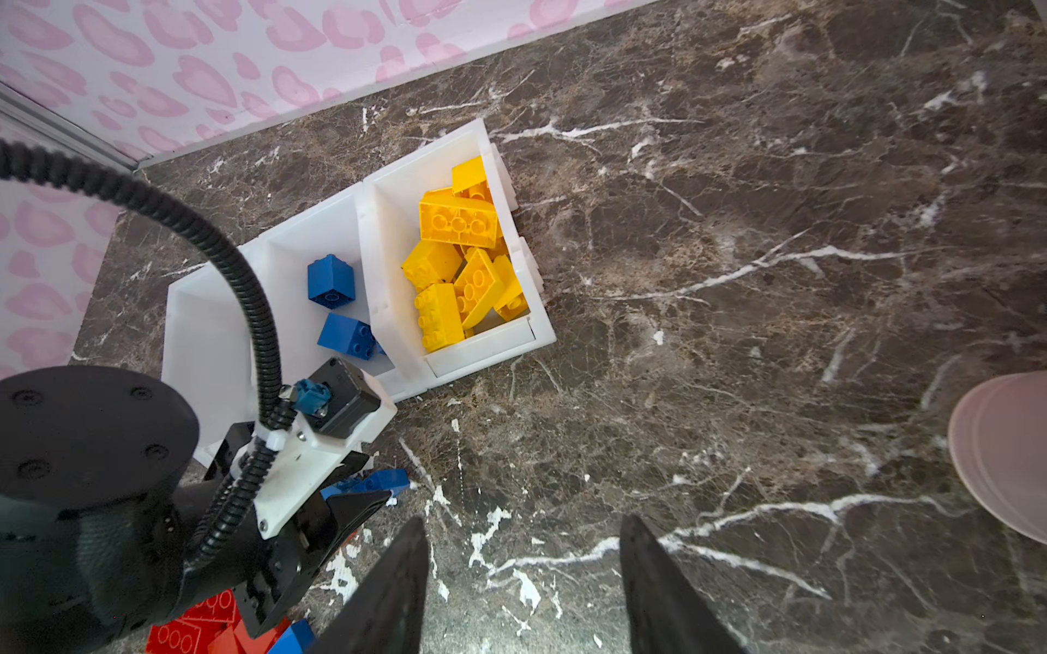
Q1. Does the blue lego @ (332, 284) have to shift right or left so it's in the horizontal middle of the photo?
1) right 2) left
A1. 1

Q2. Toward the blue lego @ (332, 284), how far does the yellow brick @ (434, 303) need to go in each camera direction: left/right, up/down, forward/back?
1) 11.7 centimeters left; 2.2 centimeters up; 6.8 centimeters forward 2) 11.7 centimeters left; 2.2 centimeters down; 6.8 centimeters forward 3) 11.7 centimeters right; 2.2 centimeters up; 6.8 centimeters forward 4) 11.7 centimeters right; 2.2 centimeters down; 6.8 centimeters forward
A2. 1

Q3. Is the yellow brick @ (434, 303) narrow enough to fit between gripper fingers opened all the way to 2 centimeters?
1) Yes 2) No
A3. 2

